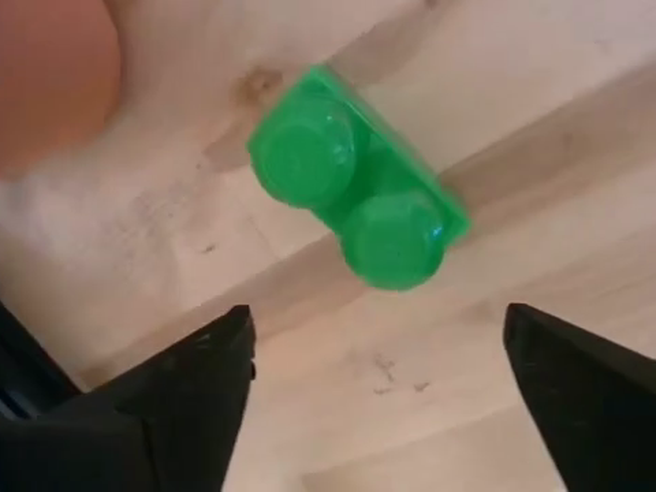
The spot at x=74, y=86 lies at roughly 12.1 cm from the camera.
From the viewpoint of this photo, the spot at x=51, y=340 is 21.3 cm away.
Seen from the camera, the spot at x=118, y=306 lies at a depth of 19.6 cm.
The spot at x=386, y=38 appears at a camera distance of 13.3 cm.
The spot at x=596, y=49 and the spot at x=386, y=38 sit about 6.0 cm from each other.
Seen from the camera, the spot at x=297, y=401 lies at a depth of 19.8 cm.
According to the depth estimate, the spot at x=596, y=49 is 12.3 cm from the camera.
